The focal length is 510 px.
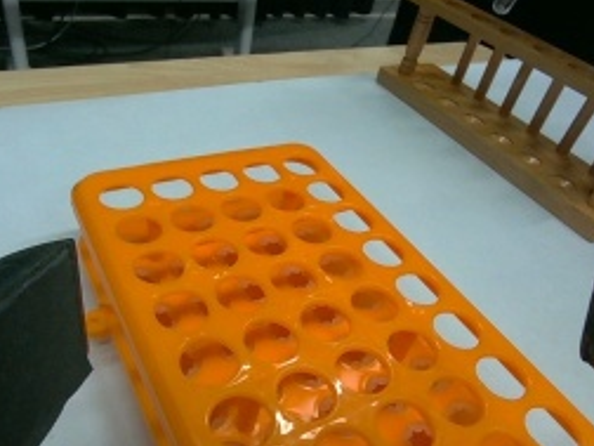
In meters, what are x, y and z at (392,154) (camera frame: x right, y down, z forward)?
(0.070, -0.050, 0.384)

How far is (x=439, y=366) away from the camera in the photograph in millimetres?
174

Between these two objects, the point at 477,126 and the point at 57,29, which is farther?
the point at 57,29

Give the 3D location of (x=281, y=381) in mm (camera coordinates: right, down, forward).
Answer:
(-5, 50, 159)

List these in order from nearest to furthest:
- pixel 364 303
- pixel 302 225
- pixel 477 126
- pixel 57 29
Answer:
pixel 364 303, pixel 302 225, pixel 477 126, pixel 57 29

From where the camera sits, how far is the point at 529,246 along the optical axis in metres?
0.33

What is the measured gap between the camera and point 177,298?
0.585 feet

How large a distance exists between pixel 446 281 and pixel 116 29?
2.10 meters

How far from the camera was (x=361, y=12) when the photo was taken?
8.847 feet

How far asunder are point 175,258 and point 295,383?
0.217ft

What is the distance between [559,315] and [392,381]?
160 millimetres

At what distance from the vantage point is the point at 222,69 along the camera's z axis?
49.1 cm

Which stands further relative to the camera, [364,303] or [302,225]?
[302,225]

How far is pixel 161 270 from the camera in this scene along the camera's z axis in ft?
0.62

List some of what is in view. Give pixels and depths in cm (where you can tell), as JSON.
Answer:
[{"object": "orange rack", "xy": [317, 348], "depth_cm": 17.1}, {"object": "wooden rack", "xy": [543, 123]}]

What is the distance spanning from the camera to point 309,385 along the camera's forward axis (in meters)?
0.16

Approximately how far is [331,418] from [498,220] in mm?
233

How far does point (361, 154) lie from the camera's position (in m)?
0.38
